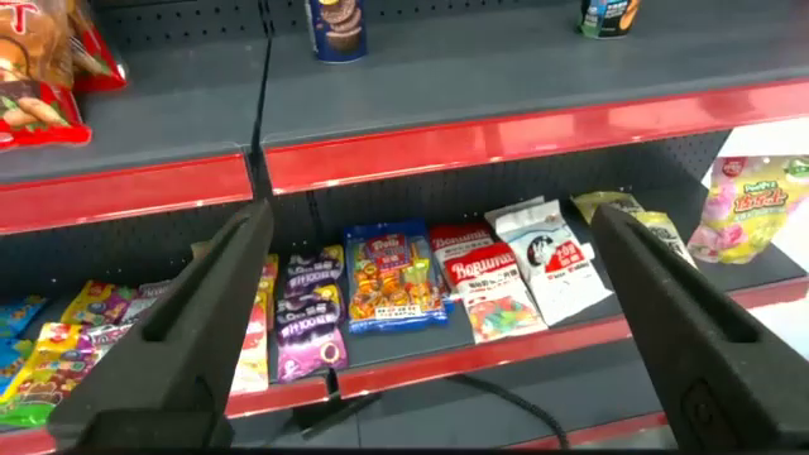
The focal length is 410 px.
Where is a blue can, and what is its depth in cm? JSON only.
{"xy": [330, 43], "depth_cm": 45.9}
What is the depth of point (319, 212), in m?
0.779
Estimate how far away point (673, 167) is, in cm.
86.3
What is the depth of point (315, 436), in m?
0.931
